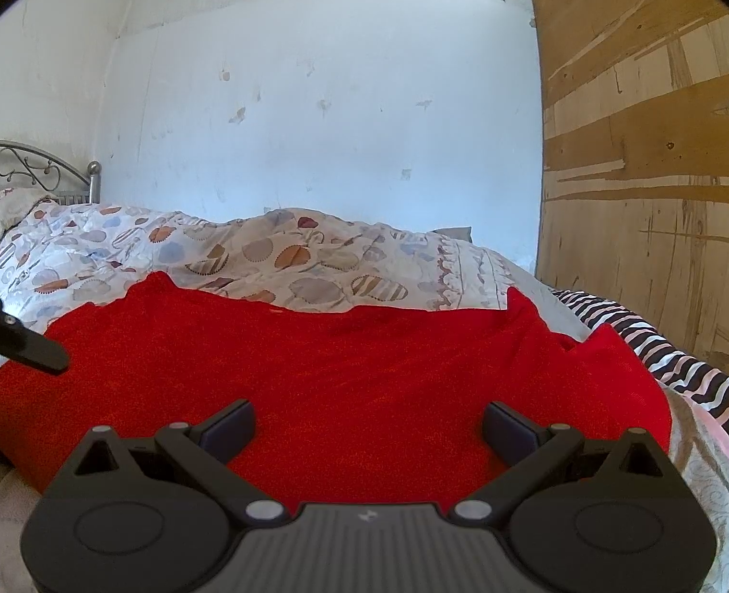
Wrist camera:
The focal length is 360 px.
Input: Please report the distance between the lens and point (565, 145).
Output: It's 1.116 meters away.
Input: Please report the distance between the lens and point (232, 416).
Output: It's 0.109 meters away.
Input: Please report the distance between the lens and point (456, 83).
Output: It's 1.317 meters away.
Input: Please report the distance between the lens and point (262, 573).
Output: It's 0.038 meters away.
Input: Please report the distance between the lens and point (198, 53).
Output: It's 1.348 meters away.
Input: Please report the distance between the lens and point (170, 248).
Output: It's 0.581 meters away.
